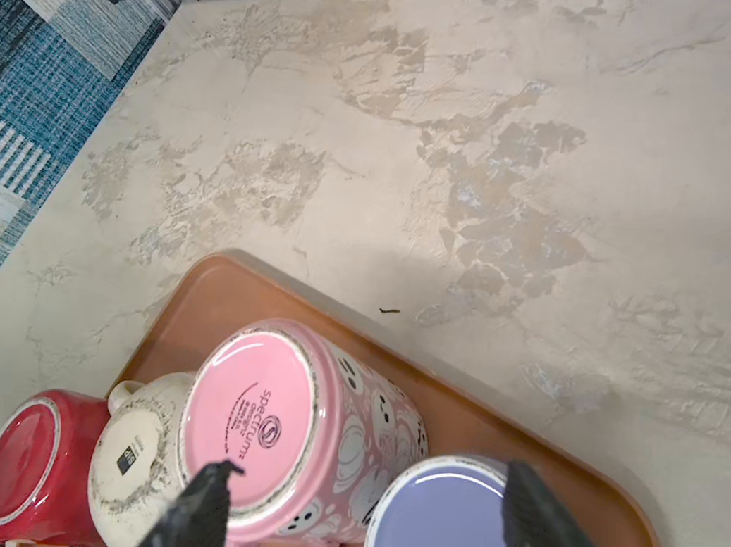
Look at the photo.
Q: A vertical partition drawn in the image halfway between the tall pink ghost-printed mug at (291, 410) and the red-lined mug at (32, 489) splits the picture in two. Which part holds the red-lined mug at (32, 489): right or left? Return JSON.
A: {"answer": "left"}
Q: With 12 o'clock as straight ahead, which is closer to the direction of the red-lined mug at (32, 489) for a viewer in front of the camera looking back at it: 3 o'clock or 9 o'clock? Return JSON.
A: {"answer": "3 o'clock"}
